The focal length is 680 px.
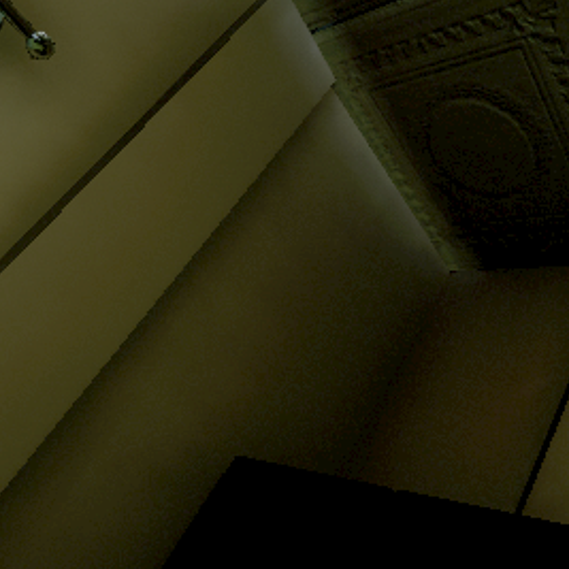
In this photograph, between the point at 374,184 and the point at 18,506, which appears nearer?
the point at 18,506

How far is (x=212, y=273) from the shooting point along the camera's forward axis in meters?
1.98

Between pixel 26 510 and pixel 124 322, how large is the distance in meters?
0.48

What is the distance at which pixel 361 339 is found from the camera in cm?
232

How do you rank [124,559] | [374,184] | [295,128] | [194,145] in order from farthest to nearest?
1. [374,184]
2. [295,128]
3. [194,145]
4. [124,559]

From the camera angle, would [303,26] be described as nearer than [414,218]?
Yes

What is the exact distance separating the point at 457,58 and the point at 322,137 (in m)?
0.51

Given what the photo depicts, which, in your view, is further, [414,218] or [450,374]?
[414,218]

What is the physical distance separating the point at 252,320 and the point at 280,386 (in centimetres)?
22

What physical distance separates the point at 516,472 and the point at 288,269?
911 millimetres

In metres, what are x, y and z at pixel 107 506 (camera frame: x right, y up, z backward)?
(-0.42, -0.56, -1.76)

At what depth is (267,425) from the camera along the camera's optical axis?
2.06 meters

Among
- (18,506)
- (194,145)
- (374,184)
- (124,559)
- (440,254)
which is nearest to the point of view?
(18,506)

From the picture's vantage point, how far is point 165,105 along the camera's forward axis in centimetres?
185

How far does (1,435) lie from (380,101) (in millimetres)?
1411

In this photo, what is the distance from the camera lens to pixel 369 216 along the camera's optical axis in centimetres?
237

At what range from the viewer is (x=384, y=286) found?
2.40 meters

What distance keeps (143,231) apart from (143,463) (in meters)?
0.58

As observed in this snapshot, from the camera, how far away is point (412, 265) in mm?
2499

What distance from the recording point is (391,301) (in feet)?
7.94

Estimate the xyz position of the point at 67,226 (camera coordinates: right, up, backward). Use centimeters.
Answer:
(-46, 11, -169)

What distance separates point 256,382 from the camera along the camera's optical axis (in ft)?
6.71

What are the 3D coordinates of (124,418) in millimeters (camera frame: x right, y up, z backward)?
(-381, -346, -1799)
